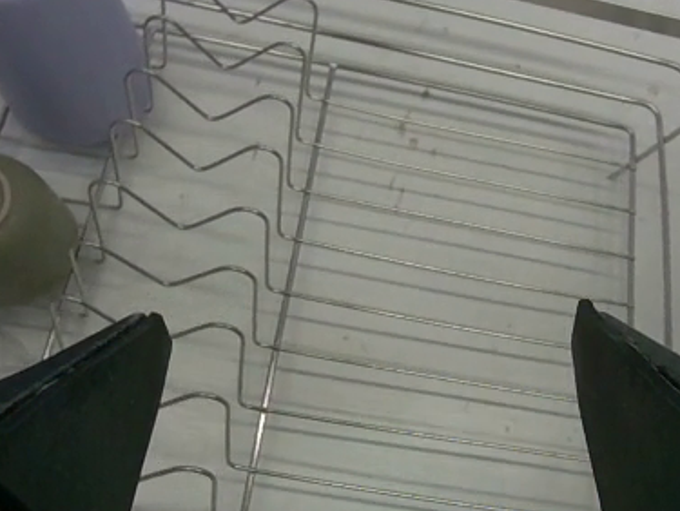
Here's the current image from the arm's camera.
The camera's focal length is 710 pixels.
the point at (167, 144) distance from lens = 424 millimeters
closer one (the point at (283, 437), the point at (408, 35)) = the point at (283, 437)
more remote of the point at (296, 383) and the point at (428, 91) = the point at (428, 91)
the point at (323, 2) observed depth = 472 millimeters
point-to-point distance the point at (283, 437)–the point at (167, 144) = 183 millimeters
